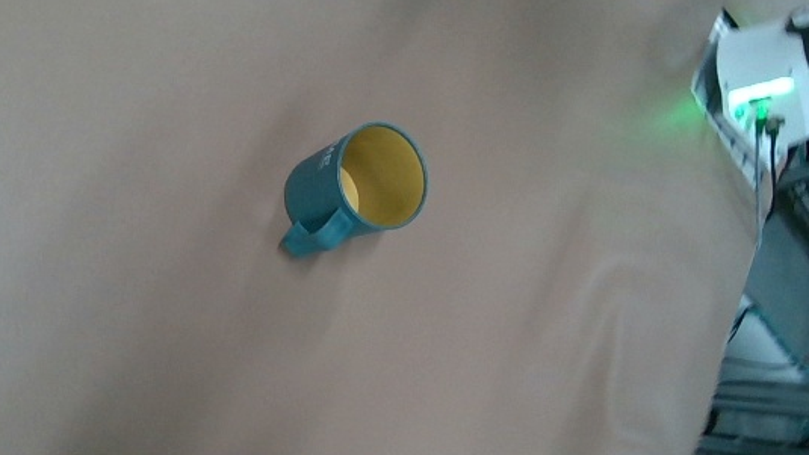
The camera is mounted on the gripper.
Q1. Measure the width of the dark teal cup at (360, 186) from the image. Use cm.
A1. 6.7 centimeters

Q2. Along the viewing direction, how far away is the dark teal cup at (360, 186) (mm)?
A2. 496 millimeters

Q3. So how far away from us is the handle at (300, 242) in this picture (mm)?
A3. 464 millimeters

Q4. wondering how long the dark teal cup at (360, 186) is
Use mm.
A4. 115 millimeters

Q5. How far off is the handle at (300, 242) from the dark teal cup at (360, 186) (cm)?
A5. 7.7 centimeters

